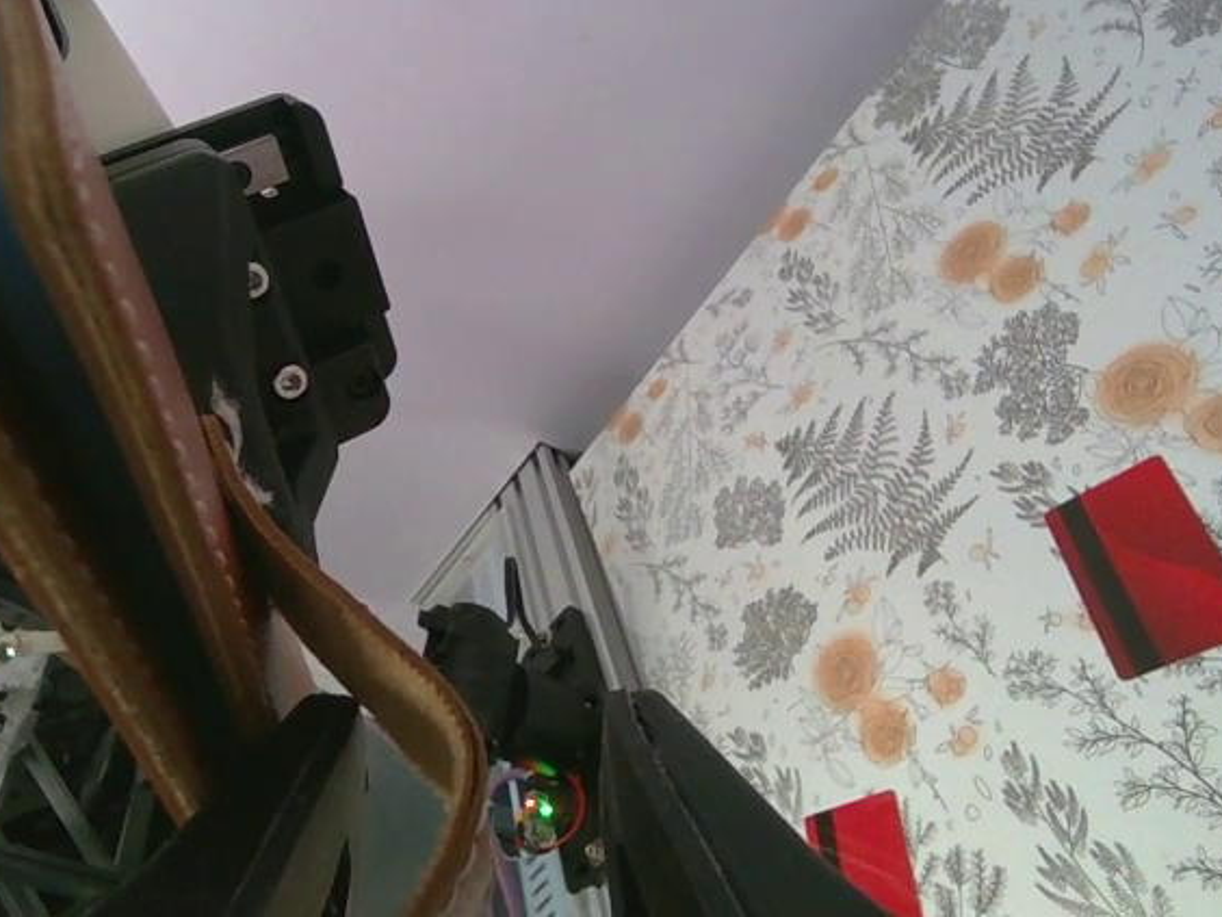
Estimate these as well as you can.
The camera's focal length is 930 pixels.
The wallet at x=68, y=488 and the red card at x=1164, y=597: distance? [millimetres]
~433 millimetres
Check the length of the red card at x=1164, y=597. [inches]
~3.2 inches
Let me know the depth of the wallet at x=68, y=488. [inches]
~2.8 inches
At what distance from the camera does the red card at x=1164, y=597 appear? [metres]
~0.369 metres
